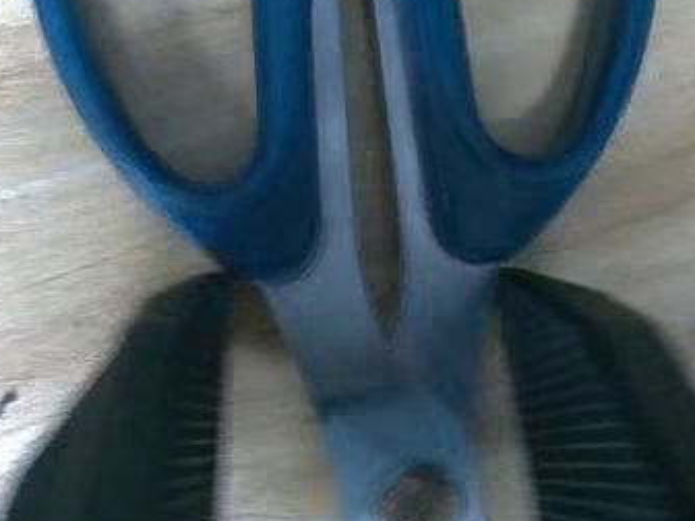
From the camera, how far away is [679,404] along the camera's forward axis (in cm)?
7.5

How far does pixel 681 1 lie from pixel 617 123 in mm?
24

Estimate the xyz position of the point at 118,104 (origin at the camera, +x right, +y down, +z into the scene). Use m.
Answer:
(-0.027, -0.019, 0.096)

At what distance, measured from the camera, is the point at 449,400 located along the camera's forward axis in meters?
0.10

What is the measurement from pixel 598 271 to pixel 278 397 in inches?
1.77

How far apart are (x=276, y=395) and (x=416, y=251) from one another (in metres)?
0.03

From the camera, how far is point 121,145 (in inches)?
3.66

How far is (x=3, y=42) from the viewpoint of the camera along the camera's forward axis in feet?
0.33

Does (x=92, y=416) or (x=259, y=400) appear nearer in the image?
(x=92, y=416)

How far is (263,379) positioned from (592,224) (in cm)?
4.7

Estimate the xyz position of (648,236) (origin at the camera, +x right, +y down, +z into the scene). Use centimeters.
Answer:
(4.0, -0.3, 11.0)

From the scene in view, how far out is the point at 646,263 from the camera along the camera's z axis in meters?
0.11

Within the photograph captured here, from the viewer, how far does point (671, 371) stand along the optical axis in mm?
79

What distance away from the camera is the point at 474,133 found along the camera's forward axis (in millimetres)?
97

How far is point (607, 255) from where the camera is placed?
0.11 m

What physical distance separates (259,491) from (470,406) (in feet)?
0.09

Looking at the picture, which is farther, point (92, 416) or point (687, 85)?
point (687, 85)

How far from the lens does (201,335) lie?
3.40 inches

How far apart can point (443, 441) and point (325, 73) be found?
4.6cm

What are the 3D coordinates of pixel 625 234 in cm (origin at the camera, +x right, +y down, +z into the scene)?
(3.7, -0.3, 11.0)

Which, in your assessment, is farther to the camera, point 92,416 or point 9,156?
point 9,156
